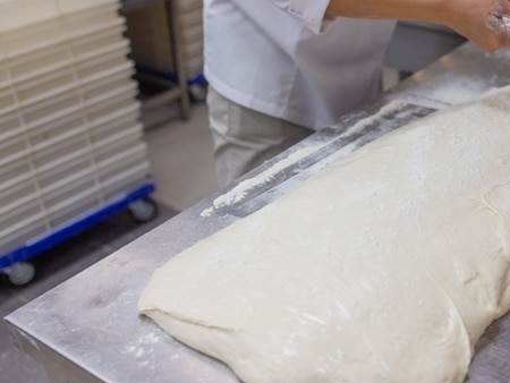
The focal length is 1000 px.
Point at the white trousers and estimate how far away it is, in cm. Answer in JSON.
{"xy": [245, 137], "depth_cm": 197.5}
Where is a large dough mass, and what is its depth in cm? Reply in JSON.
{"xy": [402, 249], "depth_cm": 139.0}
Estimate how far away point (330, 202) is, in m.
1.478
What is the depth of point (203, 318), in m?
1.322
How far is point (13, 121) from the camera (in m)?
2.334
